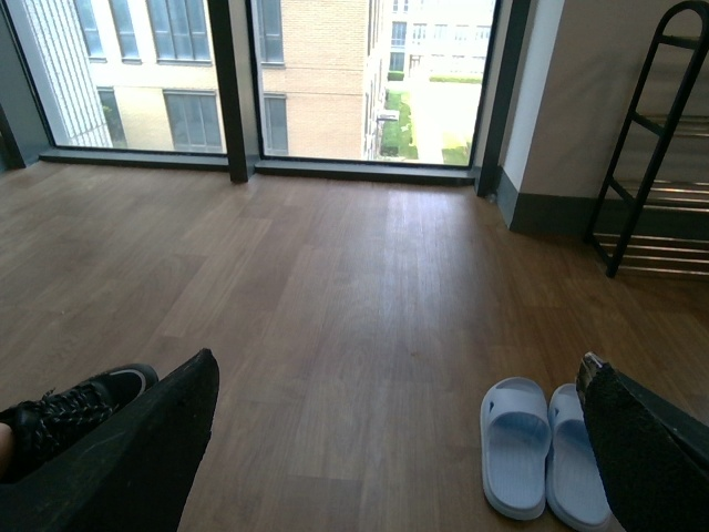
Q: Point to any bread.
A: I can't spot any bread.
Q: Give the pixel coordinates of any slides.
A: (519, 446)
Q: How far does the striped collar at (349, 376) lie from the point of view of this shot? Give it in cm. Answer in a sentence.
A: I don't see a striped collar.
